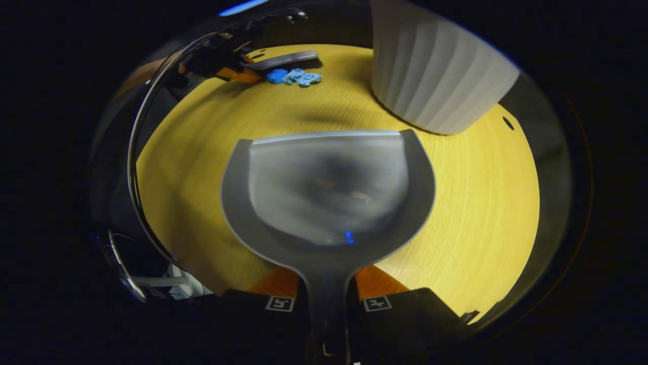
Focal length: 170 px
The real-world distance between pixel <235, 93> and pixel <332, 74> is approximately twenty-two centimetres.
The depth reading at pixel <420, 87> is thirteen centimetres.
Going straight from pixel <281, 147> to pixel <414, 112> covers eighteen centimetres.
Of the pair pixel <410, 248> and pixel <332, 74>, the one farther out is pixel <332, 74>.
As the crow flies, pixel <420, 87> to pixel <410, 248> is twenty-one centimetres.
